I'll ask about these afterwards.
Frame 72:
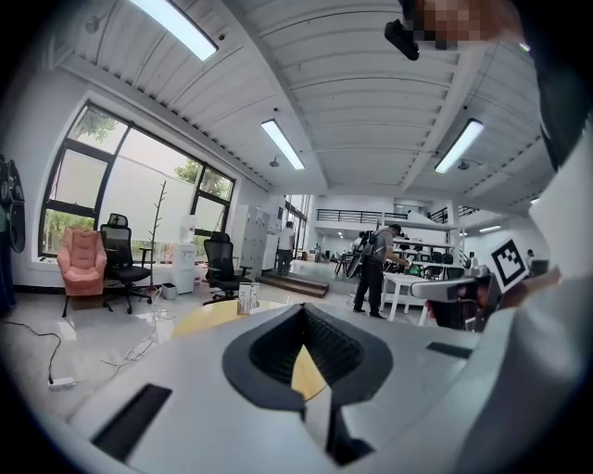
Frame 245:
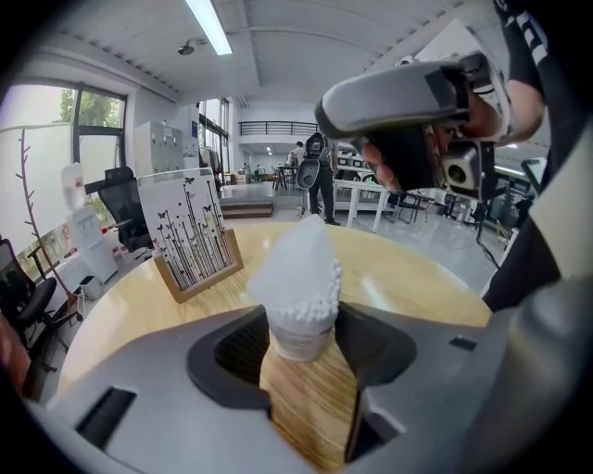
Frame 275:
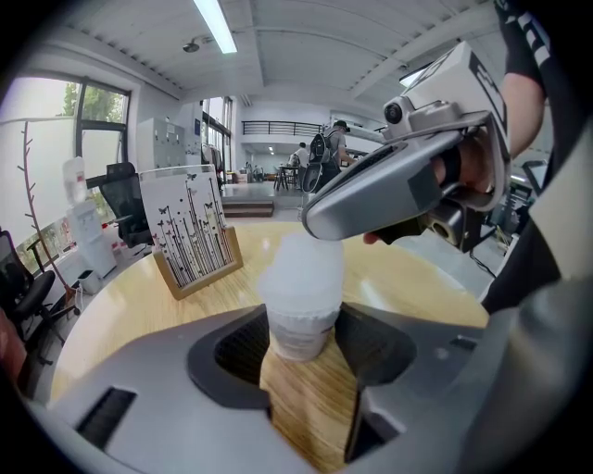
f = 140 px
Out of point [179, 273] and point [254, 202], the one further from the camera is point [254, 202].
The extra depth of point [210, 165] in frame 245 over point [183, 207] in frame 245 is 344 centimetres.
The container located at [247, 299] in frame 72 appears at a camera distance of 59 centimetres.
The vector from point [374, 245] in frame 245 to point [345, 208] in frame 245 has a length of 282 centimetres.
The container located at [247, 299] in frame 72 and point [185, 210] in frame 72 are 283 centimetres apart.
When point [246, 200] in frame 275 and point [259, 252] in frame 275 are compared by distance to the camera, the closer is point [259, 252] in frame 275.
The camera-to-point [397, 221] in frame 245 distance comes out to 279 centimetres.
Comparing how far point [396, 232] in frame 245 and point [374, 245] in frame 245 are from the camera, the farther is point [396, 232] in frame 245.
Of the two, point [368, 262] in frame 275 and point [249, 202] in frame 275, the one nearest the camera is point [368, 262] in frame 275.
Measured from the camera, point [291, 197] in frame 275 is 336 centimetres away.
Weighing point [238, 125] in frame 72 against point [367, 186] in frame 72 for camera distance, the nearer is point [238, 125] in frame 72.
